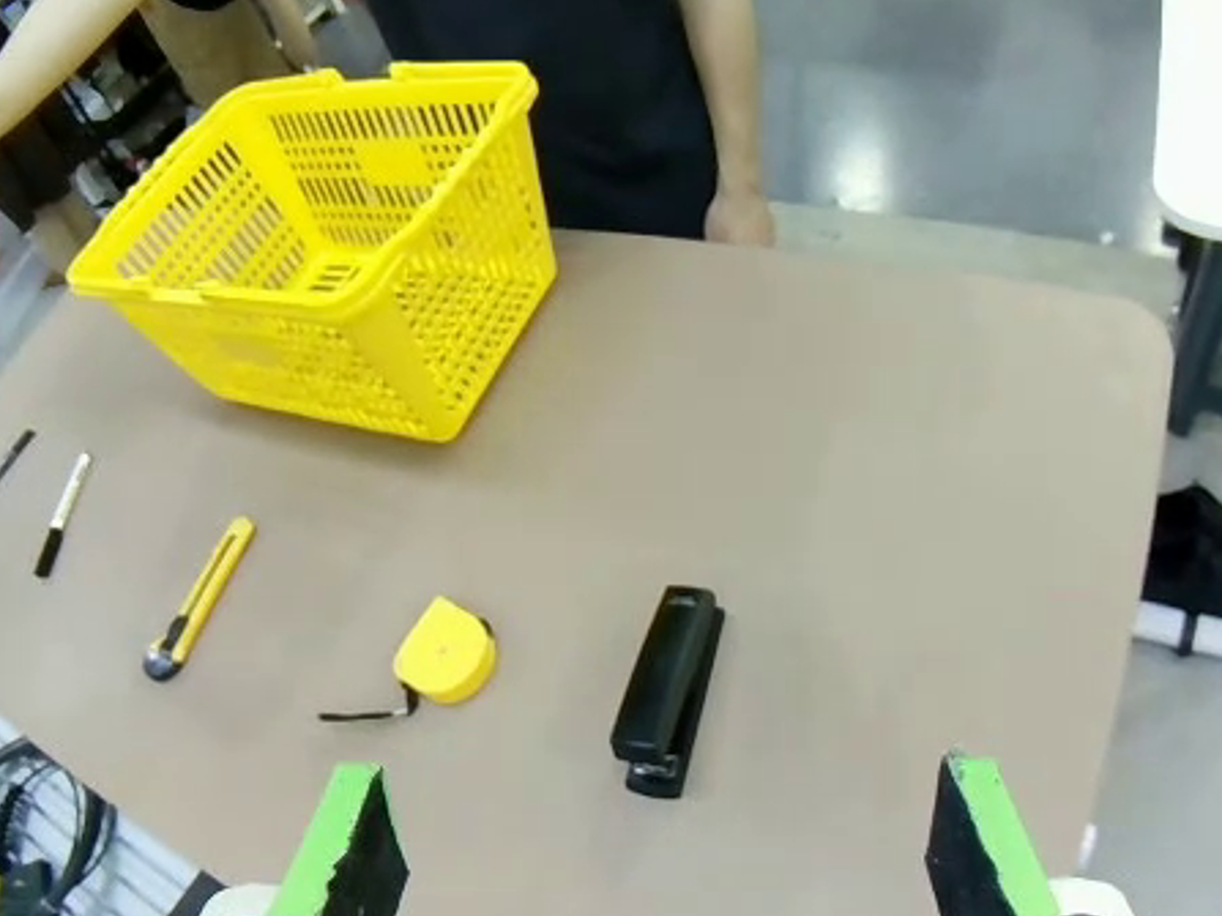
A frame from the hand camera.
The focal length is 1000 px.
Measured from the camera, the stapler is 0.526 meters away.
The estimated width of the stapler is 0.042 meters.
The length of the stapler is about 0.119 meters.
